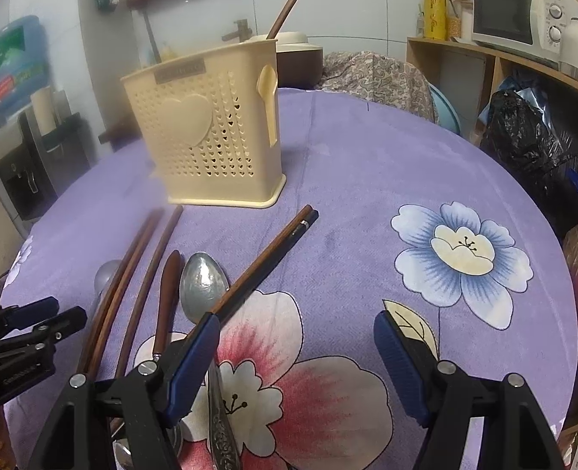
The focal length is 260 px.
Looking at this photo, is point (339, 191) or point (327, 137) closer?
point (339, 191)

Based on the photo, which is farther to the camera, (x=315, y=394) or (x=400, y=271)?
(x=400, y=271)

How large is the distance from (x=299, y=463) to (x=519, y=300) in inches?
7.68

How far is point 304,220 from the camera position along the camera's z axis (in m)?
0.229

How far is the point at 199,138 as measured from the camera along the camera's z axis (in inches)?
8.48

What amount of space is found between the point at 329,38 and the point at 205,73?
1109 mm

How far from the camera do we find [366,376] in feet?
0.428

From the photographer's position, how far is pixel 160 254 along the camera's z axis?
220 millimetres

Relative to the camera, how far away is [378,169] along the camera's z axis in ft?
0.950

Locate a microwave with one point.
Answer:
(506, 16)

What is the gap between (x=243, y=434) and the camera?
11.1 cm

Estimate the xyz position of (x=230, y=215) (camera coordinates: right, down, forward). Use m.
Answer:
(-0.057, -0.019, 0.252)

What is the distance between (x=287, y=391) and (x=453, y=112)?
1.095m

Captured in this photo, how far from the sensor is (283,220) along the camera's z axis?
238 mm

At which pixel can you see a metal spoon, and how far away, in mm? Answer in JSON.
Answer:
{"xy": [202, 286], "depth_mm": 177}

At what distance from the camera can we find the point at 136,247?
231mm

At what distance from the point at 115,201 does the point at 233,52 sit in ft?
0.862

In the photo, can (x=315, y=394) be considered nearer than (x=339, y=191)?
Yes

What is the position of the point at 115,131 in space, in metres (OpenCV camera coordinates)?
(-0.626, -0.381, 0.747)
